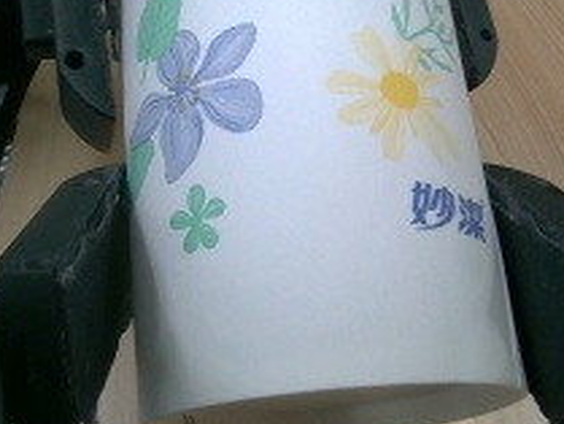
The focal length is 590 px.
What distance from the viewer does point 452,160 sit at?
8.1 cm

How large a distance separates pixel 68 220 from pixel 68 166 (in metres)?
0.26

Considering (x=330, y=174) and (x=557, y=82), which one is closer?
(x=330, y=174)

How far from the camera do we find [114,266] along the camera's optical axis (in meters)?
0.08

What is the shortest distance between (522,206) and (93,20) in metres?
0.09

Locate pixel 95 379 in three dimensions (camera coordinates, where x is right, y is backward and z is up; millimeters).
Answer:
(-25, -78, -22)

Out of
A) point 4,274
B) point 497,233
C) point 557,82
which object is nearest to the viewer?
point 4,274

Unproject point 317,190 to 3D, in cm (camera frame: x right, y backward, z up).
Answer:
(0.4, -7.3, 0.3)

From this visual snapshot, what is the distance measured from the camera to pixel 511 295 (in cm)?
8.6

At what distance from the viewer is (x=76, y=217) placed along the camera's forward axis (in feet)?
0.25

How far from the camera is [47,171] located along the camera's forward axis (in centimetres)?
32.0

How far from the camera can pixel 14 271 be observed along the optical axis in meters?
0.07

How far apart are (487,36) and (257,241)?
9.6 centimetres

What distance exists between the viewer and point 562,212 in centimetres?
8.1

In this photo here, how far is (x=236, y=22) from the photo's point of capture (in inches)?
3.15

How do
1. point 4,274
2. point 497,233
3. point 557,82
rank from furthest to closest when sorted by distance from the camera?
point 557,82
point 497,233
point 4,274

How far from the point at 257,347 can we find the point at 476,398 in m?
0.03

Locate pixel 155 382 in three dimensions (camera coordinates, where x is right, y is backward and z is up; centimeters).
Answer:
(-1.7, -7.8, -2.2)

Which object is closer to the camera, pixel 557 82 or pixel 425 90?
pixel 425 90

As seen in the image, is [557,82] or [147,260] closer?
[147,260]

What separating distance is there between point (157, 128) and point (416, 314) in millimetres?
43

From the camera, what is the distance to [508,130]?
271 mm

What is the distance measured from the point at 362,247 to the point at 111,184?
0.04 m
